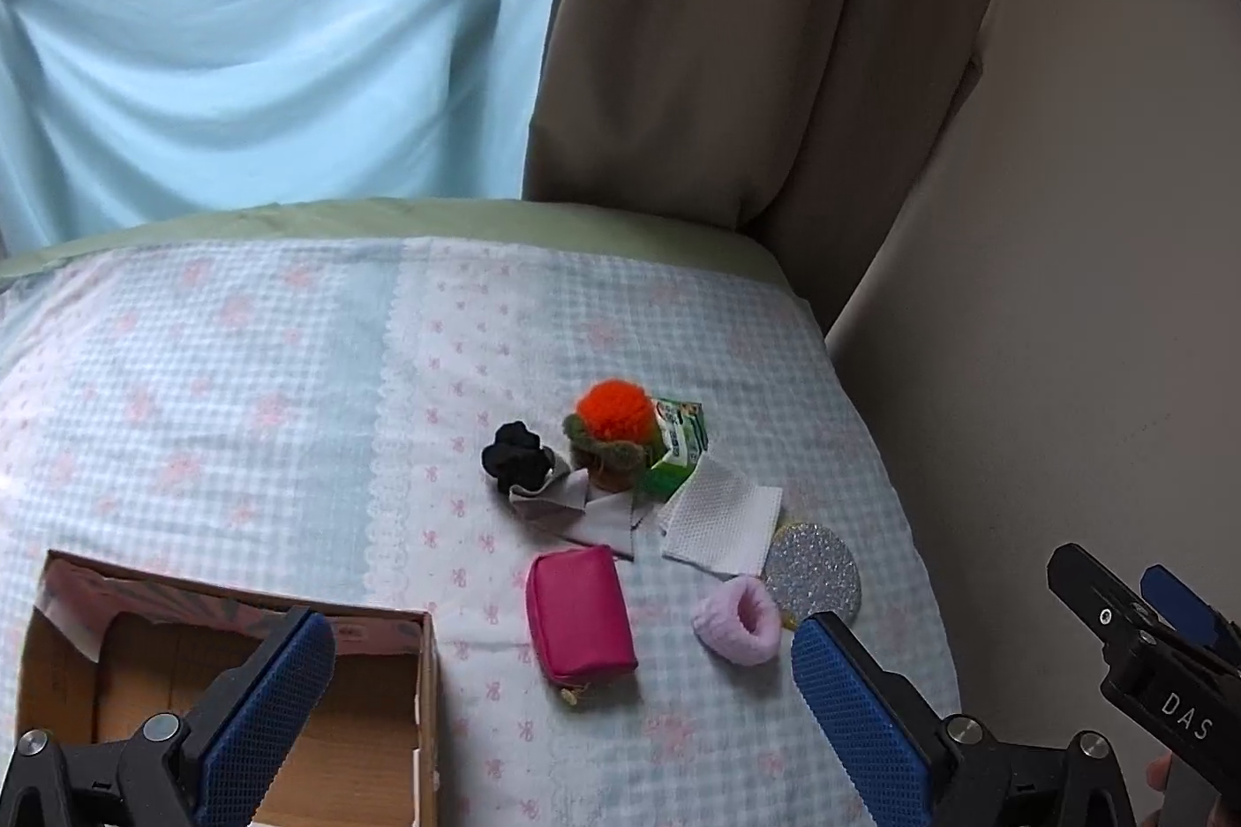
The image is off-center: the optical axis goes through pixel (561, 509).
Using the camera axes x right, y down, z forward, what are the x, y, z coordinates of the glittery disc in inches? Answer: (8.9, 4.1, 18.0)
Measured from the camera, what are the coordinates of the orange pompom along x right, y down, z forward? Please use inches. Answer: (1.6, -1.6, 18.1)
